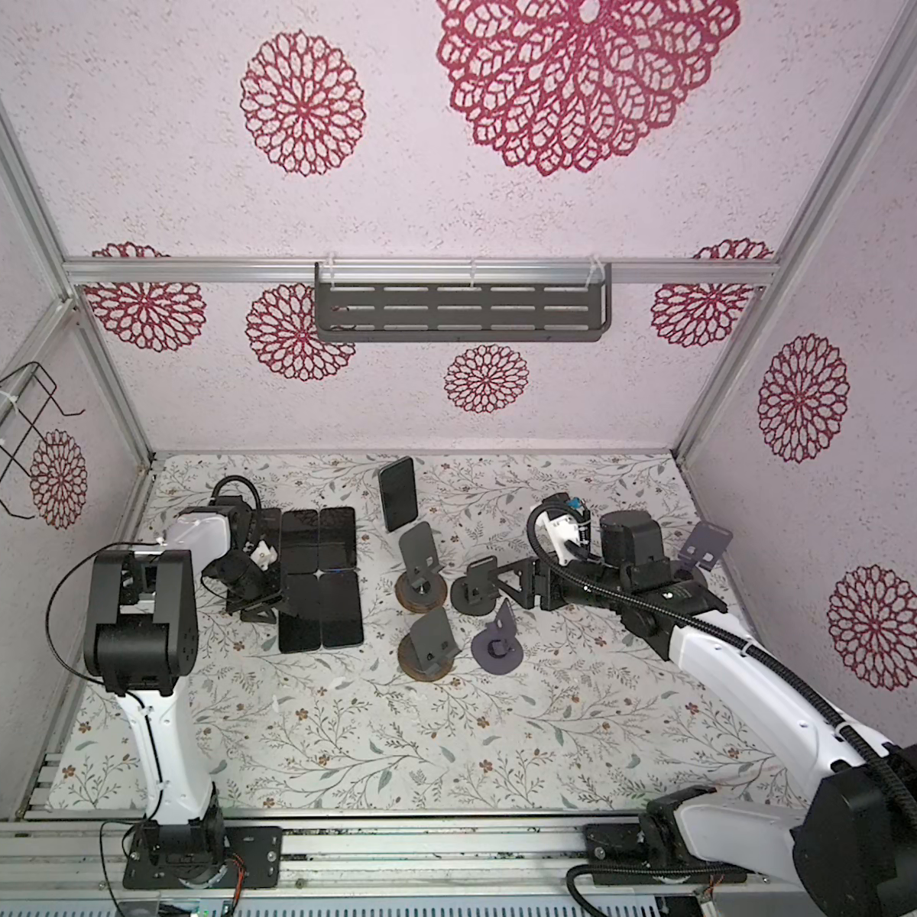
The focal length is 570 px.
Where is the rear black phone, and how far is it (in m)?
(397, 483), 1.005 m
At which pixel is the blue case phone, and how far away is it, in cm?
(336, 534), 110.1 cm
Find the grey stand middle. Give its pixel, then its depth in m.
(476, 594), 0.963 m
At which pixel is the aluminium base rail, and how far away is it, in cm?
(8, 857), 76.7 cm
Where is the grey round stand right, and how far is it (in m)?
(702, 547), 0.982 m
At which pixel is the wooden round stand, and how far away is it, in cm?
(428, 651), 87.5 cm
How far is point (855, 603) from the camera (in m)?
0.83
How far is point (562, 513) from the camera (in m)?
0.72
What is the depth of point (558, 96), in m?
0.78
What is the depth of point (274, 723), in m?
0.87
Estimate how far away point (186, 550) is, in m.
0.58
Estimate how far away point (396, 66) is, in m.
0.75
